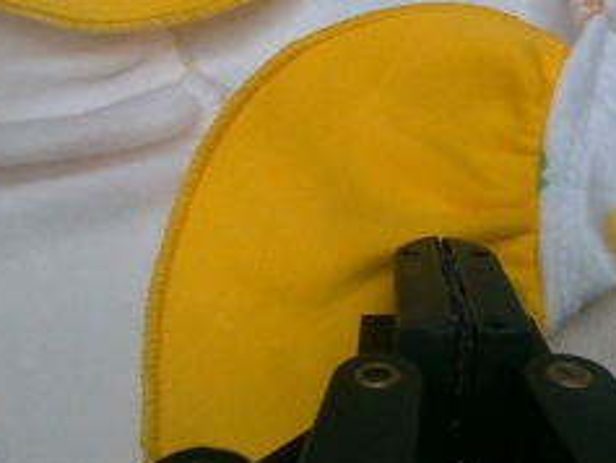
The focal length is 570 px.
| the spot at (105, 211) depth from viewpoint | 13.5 centimetres |
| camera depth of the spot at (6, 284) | 13.4 centimetres |
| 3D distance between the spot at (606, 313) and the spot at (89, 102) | 12.8 centimetres |
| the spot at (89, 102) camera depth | 14.6 centimetres |
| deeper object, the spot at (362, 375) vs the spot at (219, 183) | the spot at (219, 183) |
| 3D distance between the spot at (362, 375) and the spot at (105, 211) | 8.6 centimetres |
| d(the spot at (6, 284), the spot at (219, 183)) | 6.4 centimetres |
